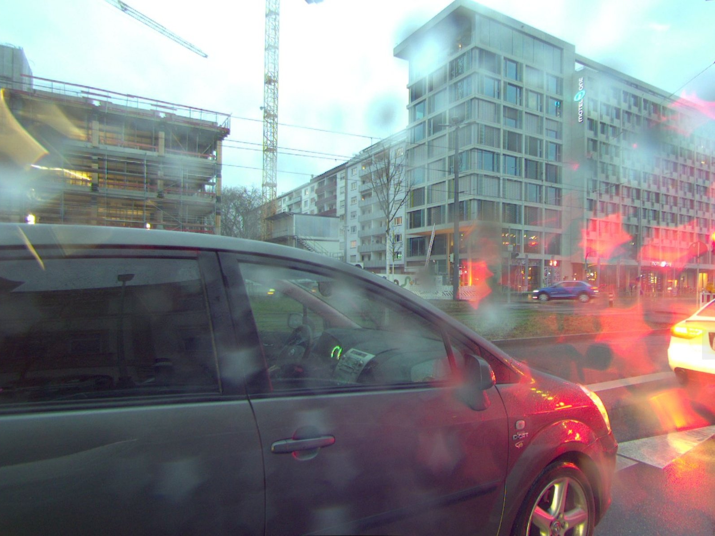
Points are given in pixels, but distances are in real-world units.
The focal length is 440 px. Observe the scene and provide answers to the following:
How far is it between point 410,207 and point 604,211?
29.5m

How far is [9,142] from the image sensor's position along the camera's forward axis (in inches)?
1412

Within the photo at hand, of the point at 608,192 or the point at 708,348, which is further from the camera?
the point at 608,192

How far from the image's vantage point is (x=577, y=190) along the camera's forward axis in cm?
6365

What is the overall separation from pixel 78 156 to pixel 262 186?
2762 cm

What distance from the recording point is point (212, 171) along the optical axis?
43.3 m

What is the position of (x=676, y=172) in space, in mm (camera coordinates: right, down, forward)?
(55647, -16075, 77241)

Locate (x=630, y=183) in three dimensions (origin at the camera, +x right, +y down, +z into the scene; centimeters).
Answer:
(4291, -1280, 6966)

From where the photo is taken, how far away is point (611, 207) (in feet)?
222

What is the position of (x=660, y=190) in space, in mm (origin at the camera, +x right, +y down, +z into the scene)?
(51451, -12733, 75136)

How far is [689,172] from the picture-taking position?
260 ft

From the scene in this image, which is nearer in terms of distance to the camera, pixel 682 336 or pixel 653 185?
pixel 682 336

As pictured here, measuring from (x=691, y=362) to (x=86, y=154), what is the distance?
4682 centimetres

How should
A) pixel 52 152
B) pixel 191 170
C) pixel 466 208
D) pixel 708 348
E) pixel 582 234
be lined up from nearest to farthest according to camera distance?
pixel 708 348 < pixel 52 152 < pixel 191 170 < pixel 466 208 < pixel 582 234

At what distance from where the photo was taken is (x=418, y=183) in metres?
64.3

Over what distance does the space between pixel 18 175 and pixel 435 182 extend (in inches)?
1844

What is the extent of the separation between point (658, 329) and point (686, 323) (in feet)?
1.01

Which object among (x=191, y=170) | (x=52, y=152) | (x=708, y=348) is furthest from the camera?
(x=191, y=170)

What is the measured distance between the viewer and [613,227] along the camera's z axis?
222 feet

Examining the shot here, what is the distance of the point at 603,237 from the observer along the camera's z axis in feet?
218

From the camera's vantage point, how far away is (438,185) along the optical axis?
61.2 metres

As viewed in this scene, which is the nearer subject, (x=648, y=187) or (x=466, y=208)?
(x=466, y=208)

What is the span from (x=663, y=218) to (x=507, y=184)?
118 ft
